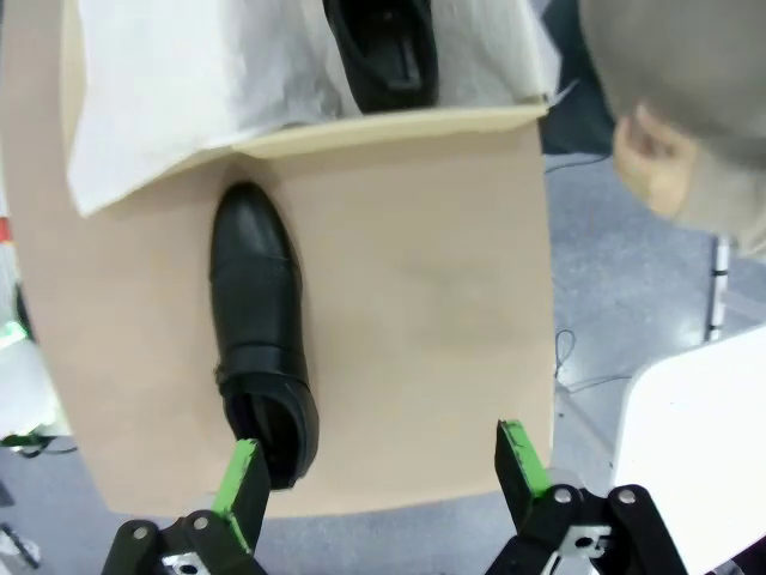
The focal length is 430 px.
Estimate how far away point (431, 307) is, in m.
0.413
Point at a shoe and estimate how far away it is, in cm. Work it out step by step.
Position in the image: (269, 407)
Edges: (218, 341), (301, 330)
Size in the image = sqrt((301 - 218)**2 + (341 - 330)**2) = 84 px
Real size ~ 7.2 cm
Depth = focal length * real size / size in the image = 430 * 7.2 / 84 = 36.9 cm
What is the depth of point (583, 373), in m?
1.406
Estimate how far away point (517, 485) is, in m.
0.106
